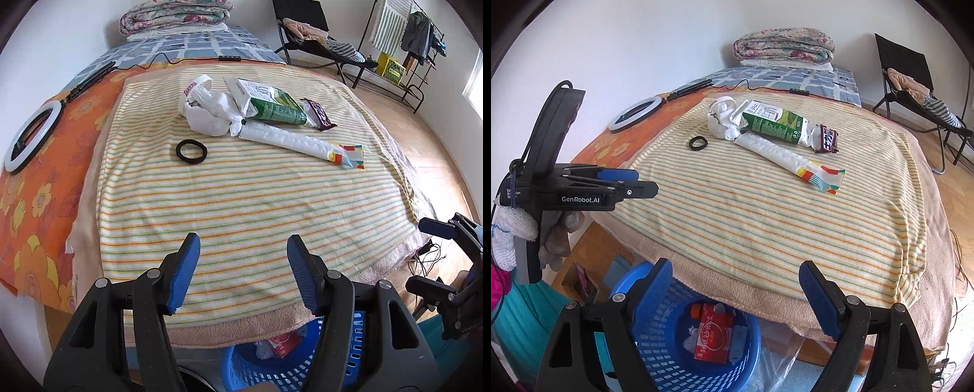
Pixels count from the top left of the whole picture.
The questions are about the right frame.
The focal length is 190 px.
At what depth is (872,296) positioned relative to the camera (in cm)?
14.3

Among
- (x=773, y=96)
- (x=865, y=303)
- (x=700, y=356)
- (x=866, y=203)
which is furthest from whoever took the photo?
(x=773, y=96)

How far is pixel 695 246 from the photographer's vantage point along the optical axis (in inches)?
8.43

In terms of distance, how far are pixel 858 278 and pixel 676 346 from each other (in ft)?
1.440

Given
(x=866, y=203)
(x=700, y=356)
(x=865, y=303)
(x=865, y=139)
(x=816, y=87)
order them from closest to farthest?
(x=865, y=303)
(x=866, y=203)
(x=865, y=139)
(x=700, y=356)
(x=816, y=87)

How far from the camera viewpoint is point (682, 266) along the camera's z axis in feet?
0.672

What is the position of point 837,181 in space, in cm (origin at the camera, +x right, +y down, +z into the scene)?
(14.0, -3.7, 21.9)

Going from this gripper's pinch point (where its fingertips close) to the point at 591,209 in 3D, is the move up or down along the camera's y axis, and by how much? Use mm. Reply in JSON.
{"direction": "up", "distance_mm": 36}

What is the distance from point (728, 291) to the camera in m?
0.182

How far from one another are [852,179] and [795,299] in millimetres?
197

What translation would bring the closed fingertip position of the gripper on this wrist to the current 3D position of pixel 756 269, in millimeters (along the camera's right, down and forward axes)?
(23, 26, 56)

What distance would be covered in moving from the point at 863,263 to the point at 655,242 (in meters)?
0.257

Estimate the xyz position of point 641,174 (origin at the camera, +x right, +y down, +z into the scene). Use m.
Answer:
(-0.176, -0.067, 0.316)

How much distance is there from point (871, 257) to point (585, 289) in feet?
2.478

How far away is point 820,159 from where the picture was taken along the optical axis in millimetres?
273

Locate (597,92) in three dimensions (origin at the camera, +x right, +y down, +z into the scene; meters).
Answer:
(-0.610, -0.525, 0.534)

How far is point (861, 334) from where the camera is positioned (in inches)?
1.78

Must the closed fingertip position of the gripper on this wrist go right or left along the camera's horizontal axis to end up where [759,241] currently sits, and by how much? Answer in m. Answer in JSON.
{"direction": "right", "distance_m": 0.027}

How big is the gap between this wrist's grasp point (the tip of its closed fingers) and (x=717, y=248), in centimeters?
8.3

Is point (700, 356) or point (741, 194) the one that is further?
point (700, 356)

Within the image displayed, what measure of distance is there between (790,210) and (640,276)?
263 mm

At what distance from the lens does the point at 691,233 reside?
22.6 cm

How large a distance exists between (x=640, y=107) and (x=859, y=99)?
0.940 metres

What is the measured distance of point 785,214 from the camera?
0.725ft

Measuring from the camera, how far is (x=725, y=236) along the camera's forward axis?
0.216 m

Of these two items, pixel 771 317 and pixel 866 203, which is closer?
pixel 771 317

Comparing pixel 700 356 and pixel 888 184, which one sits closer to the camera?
pixel 888 184
